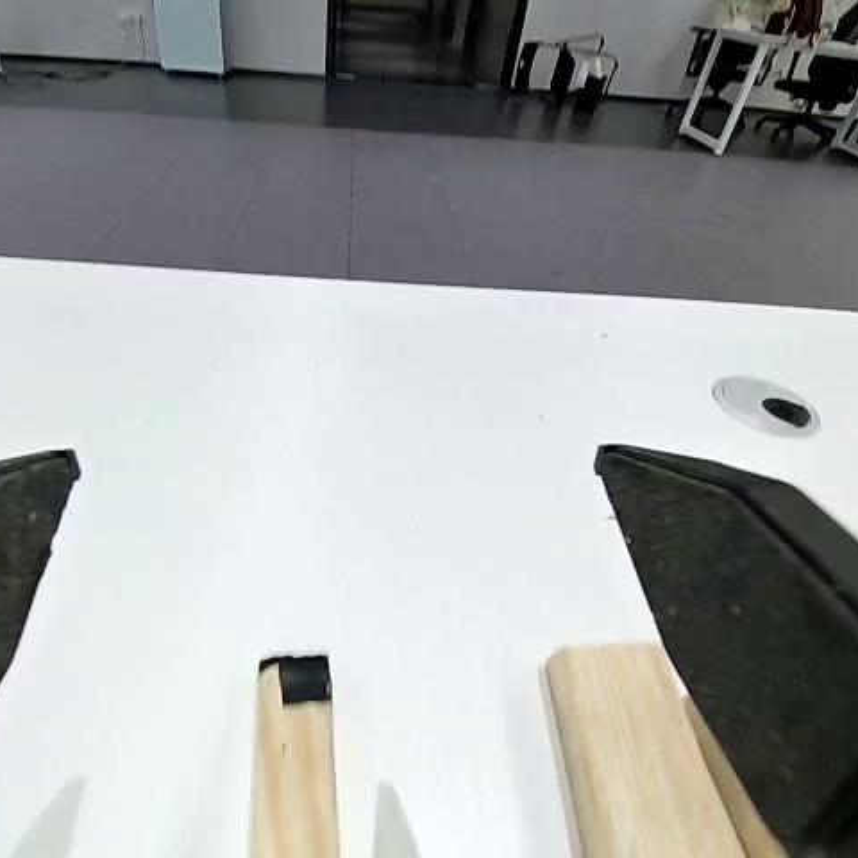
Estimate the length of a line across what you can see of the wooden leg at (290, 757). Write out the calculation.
Physical size ≈ 2.3 cm
Edges: (256, 757), (333, 757)
Size in the image = 333 - 256 = 77 px
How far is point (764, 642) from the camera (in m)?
0.06
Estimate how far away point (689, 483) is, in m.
0.07
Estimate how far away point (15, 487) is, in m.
0.08
